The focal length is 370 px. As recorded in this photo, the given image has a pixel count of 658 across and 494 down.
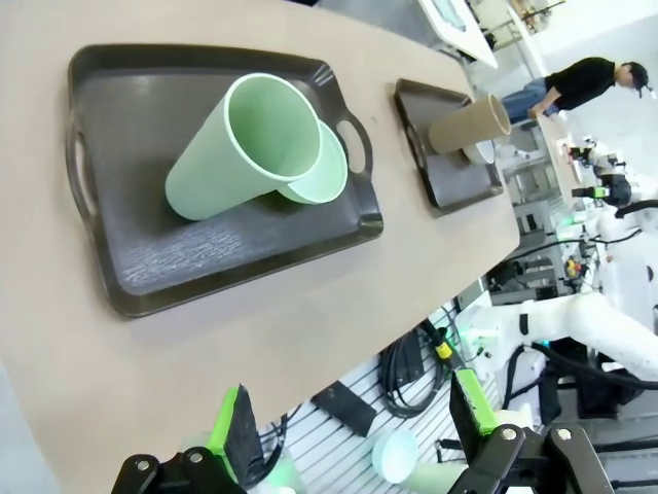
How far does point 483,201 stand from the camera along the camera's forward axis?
2.895ft

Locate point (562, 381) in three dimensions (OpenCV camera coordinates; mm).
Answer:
(1784, 976, 2322)

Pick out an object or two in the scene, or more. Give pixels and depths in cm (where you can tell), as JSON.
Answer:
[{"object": "mint green bowl", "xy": [326, 176], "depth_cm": 46.0}, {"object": "mint green tumbler", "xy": [241, 150]}]

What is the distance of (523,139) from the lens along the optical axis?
301.9 centimetres

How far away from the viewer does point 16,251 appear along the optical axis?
0.248 metres

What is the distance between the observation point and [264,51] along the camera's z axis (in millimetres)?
447

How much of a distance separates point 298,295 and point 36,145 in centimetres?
34.2

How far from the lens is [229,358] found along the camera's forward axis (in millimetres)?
376

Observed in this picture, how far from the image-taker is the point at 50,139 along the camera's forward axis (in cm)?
28.1

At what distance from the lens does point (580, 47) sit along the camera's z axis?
2.892 metres

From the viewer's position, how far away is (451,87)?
0.919 m

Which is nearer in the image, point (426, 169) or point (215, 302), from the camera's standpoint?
point (215, 302)

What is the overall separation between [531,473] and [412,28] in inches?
149.02

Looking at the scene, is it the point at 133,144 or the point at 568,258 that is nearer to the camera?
the point at 133,144

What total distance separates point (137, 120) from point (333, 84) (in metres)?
0.313

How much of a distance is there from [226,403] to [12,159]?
1.073 feet

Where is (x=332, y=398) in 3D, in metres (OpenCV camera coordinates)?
(0.008, 0.255, 0.618)

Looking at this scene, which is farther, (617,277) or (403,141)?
(617,277)
